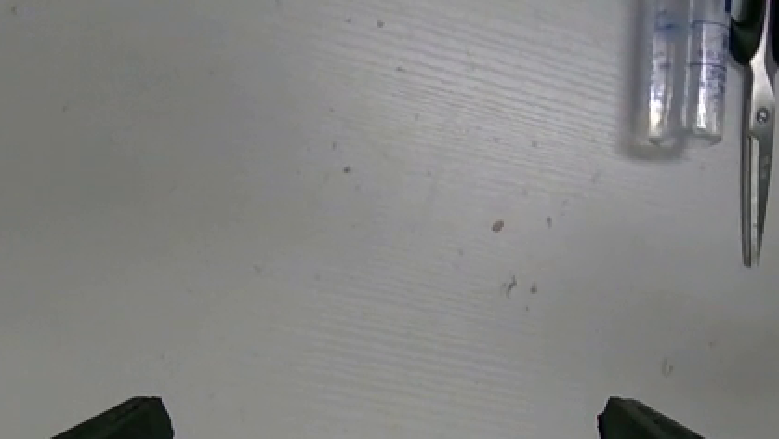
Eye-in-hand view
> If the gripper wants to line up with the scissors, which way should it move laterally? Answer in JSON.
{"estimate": "right"}
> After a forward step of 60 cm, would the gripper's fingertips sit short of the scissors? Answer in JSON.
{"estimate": false}
